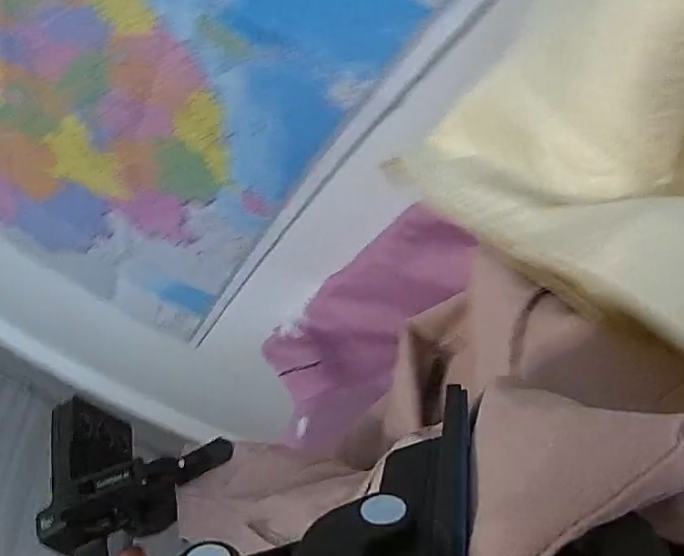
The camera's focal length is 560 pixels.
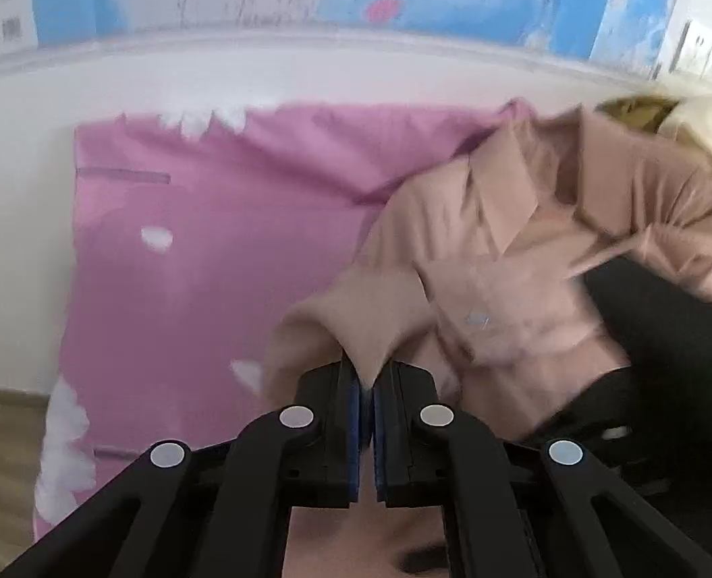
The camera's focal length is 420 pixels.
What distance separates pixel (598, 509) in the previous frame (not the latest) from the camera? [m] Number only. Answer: 0.071
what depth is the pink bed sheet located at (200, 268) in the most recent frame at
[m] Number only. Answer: 0.333
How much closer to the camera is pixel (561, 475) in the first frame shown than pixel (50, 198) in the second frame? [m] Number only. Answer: 0.364
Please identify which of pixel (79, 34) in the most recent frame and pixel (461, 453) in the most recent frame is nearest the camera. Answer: pixel (461, 453) in the most recent frame
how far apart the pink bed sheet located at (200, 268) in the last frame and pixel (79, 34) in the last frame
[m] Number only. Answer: 0.306
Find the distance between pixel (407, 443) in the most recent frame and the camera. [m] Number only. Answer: 0.076
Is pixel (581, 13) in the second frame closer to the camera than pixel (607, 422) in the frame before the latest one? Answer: no
